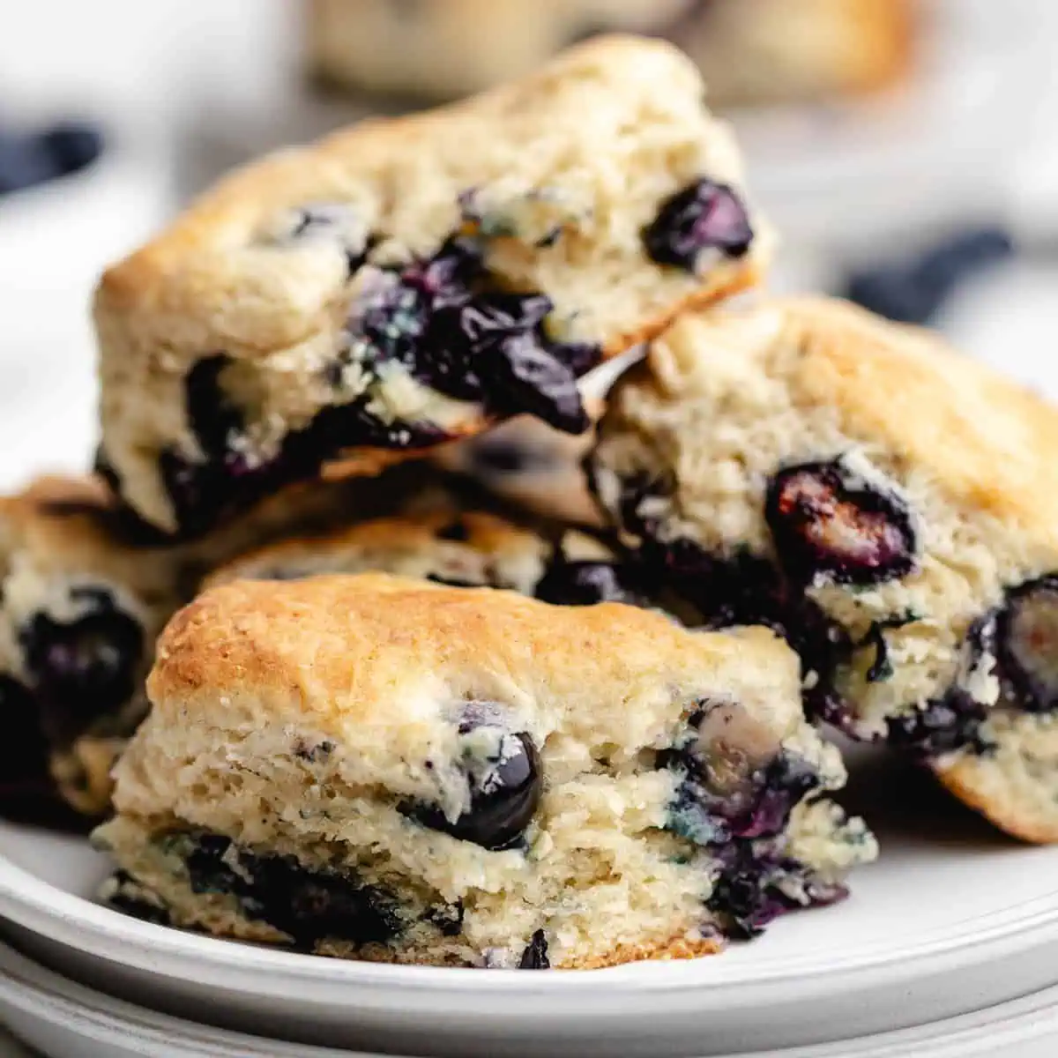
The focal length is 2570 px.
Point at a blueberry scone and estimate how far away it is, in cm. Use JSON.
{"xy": [471, 779], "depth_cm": 23.3}
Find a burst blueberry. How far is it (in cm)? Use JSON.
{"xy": [837, 527], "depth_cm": 25.7}
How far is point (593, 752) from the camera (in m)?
0.242
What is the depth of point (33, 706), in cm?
28.0
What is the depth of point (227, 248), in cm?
27.6
